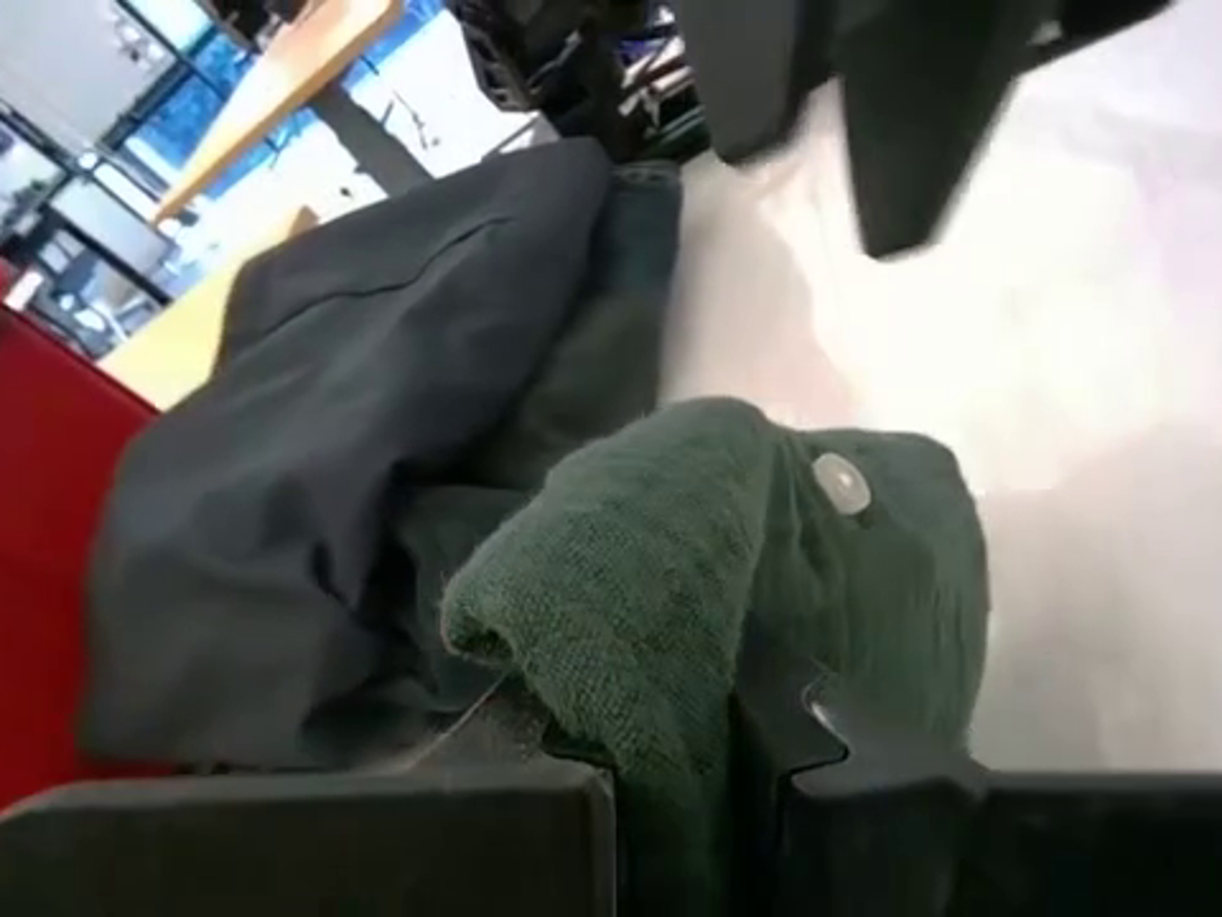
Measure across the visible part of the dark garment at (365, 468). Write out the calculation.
Actual size ≈ 32.4 cm
Endpoints: (194, 763), (553, 147)
Size in pixels = √((553 − 194)² + (763 − 147)²) = 713 px
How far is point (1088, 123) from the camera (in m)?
0.315
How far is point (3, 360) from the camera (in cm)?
40.9
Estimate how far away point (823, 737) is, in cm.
6.2
